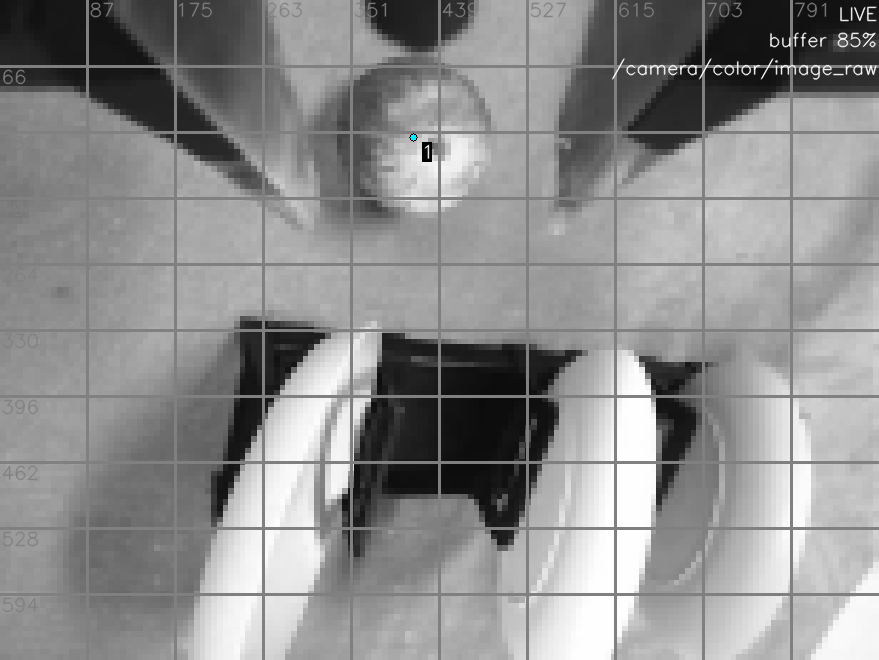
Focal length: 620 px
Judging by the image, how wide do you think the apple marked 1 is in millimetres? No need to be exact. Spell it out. Seventy-two millimetres.
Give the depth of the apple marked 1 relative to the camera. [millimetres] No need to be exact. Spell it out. Two hundred seventy-four millimetres.
